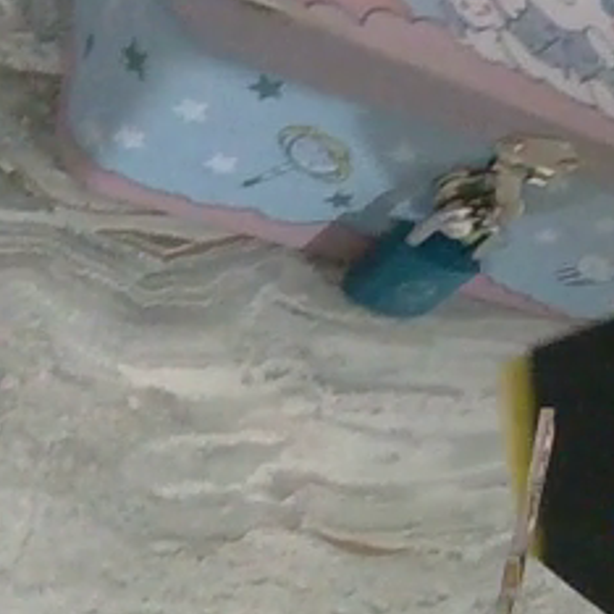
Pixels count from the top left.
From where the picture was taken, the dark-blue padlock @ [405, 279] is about 0.248 m away.
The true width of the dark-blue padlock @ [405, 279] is 0.028 m.
